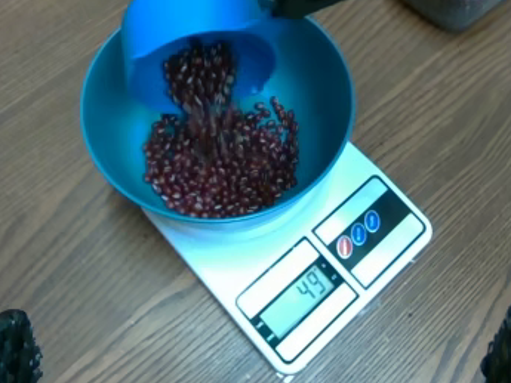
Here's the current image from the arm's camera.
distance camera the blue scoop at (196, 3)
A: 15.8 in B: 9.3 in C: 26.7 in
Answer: B
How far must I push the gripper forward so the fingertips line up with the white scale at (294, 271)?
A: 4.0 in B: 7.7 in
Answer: B
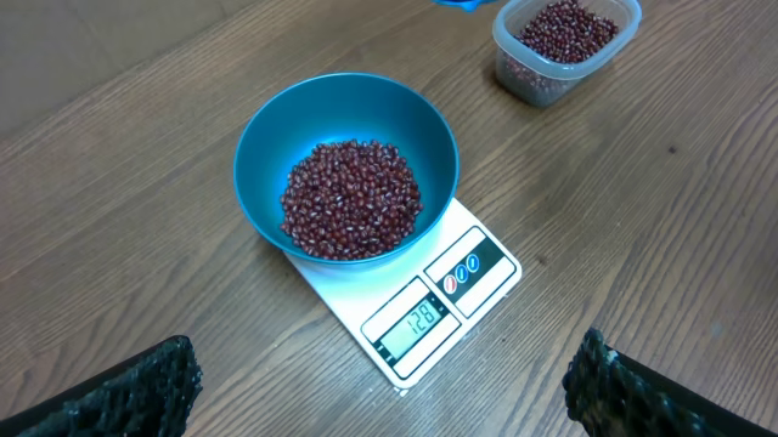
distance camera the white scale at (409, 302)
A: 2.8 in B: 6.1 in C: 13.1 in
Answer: C
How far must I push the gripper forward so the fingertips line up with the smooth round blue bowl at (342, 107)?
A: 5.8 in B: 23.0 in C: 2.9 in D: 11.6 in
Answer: D
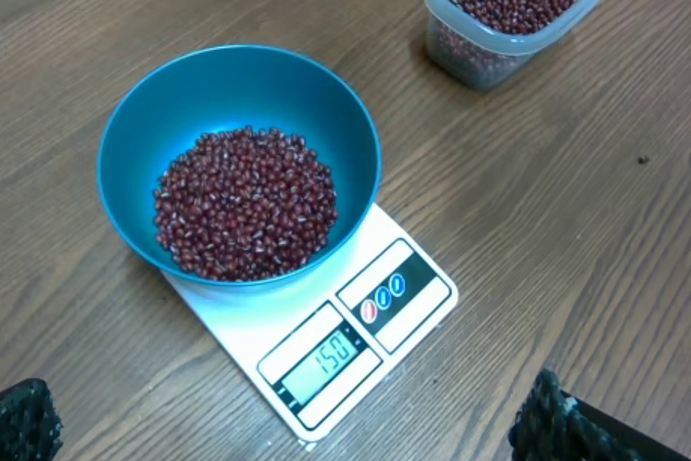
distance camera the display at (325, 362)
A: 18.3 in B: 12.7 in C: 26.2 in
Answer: B
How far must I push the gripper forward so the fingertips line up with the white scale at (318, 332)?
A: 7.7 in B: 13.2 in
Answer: A
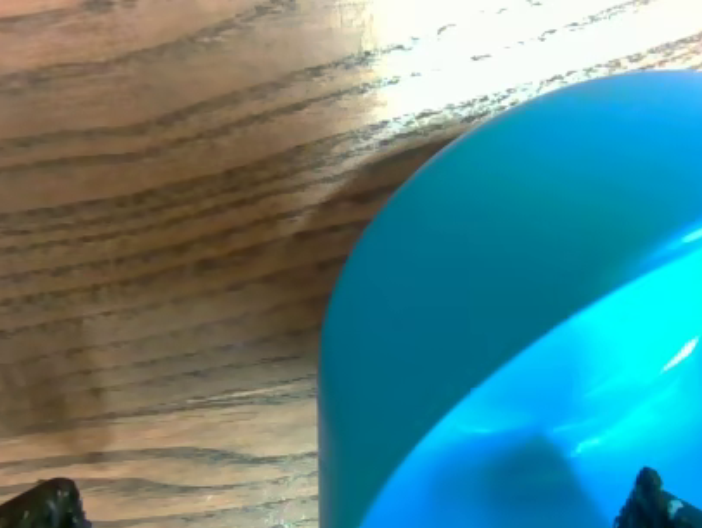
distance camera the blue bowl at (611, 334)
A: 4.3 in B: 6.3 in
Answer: A
